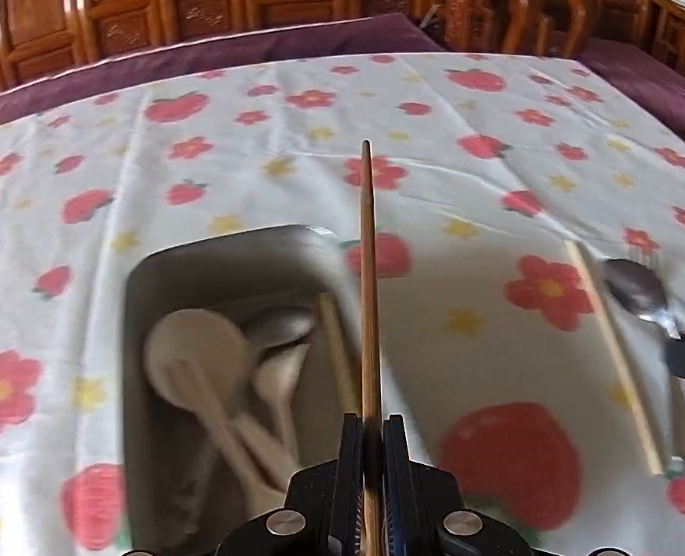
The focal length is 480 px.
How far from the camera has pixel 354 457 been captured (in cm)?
10.0

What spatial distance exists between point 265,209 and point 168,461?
214 millimetres

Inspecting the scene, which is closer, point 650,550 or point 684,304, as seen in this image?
point 650,550

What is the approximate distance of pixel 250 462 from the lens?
0.21 meters

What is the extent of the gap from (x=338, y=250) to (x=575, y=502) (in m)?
0.19

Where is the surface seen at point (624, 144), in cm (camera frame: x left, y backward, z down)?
(-33.0, -48.3, -16.5)

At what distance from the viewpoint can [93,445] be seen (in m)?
0.23

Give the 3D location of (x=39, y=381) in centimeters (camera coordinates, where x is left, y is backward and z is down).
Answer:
(19.8, -26.1, 6.3)

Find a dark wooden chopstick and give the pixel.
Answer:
[368,279]

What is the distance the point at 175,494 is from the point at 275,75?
523mm

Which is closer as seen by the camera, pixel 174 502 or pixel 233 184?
pixel 174 502

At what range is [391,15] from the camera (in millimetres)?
1158

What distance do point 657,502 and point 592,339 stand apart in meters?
0.12

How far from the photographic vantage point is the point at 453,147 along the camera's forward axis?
44.8 cm

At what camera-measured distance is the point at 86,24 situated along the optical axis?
100.8 centimetres

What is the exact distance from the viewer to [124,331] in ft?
0.74

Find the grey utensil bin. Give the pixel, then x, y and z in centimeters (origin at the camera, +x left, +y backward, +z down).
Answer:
[141,404], at (10.2, -22.0, 6.2)

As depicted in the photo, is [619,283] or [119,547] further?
[619,283]

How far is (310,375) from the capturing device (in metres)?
0.27
